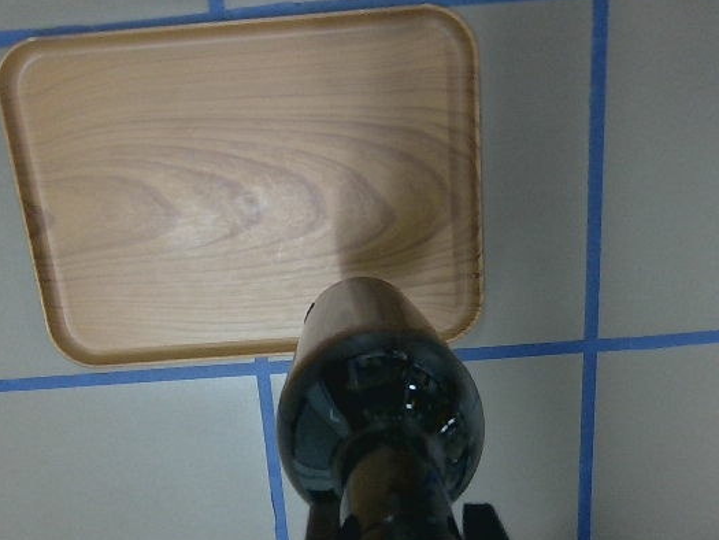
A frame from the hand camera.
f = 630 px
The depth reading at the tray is 42.5 centimeters.
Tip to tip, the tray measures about 31.0 centimeters.
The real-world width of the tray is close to 22.1 centimeters.
